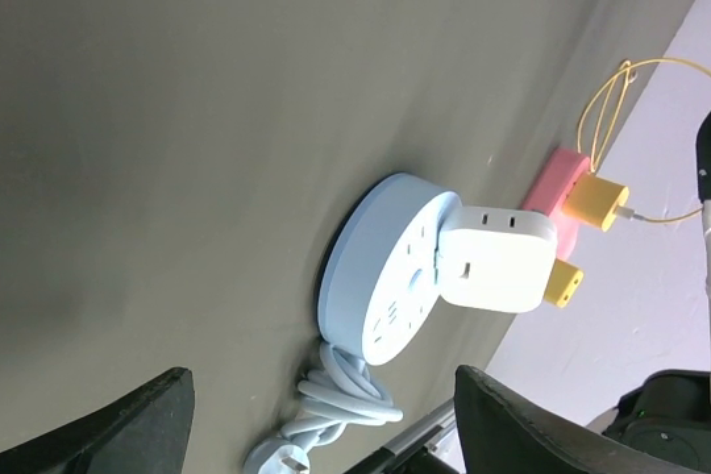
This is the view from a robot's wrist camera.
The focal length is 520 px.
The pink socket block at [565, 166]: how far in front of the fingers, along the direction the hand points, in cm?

34.2

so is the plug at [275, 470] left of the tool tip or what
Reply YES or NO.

YES

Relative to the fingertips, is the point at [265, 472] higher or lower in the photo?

lower

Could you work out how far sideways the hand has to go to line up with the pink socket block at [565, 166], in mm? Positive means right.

231

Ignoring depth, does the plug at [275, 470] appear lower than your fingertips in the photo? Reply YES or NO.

YES

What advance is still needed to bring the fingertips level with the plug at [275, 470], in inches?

1.4

